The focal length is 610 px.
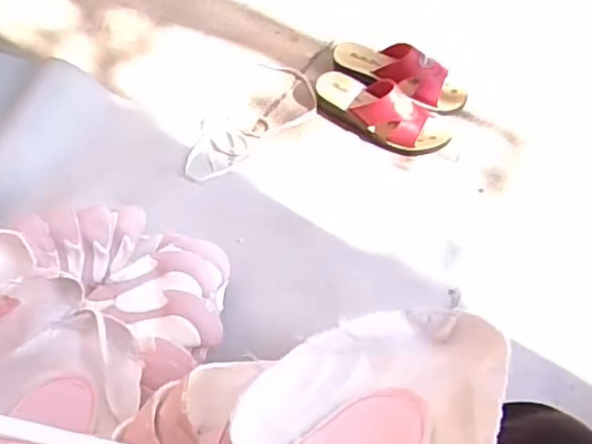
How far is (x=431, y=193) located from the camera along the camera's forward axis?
0.94m

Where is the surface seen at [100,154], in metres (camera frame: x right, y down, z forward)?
(-0.300, -0.104, 0.937)

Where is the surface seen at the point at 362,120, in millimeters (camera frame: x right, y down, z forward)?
(103, -158, 955)

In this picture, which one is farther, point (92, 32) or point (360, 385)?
point (92, 32)

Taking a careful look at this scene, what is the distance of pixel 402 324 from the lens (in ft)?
1.43

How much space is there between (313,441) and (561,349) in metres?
0.61

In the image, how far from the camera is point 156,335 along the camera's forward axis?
0.69 metres

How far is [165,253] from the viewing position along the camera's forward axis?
747 millimetres

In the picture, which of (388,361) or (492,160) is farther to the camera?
(492,160)

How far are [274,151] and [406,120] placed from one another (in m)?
0.21

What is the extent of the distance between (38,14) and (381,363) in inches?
39.85

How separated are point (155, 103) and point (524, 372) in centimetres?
68.4

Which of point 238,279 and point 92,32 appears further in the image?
point 92,32

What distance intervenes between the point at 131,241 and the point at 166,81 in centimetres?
38.3

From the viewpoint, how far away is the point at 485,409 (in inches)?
14.31

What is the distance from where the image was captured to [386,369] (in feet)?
1.41

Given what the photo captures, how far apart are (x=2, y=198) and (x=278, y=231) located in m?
0.40

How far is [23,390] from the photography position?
1.905 feet

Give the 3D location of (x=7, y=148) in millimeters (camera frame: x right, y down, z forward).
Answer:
(-436, -112, 924)

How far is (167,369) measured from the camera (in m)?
0.65

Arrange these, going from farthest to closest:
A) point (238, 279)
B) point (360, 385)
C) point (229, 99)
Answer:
point (229, 99) → point (238, 279) → point (360, 385)

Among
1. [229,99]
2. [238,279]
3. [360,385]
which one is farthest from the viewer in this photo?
[229,99]

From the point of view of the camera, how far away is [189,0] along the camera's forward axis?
1.13 m
